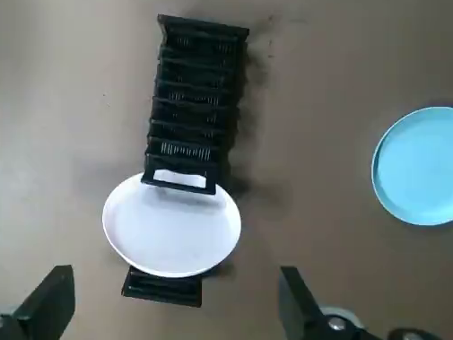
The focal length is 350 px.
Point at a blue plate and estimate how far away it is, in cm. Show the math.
Location: (428, 157)
Endpoints: (427, 108), (427, 224)
Size in pixels = 224 - 108 = 116 px
True size ≈ 18.3 cm
Depth = focal length * true size / size in pixels = 350 * 18.3 / 116 = 55.2 cm
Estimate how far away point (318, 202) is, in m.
0.556
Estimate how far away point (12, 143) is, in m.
0.555
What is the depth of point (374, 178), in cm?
53.8
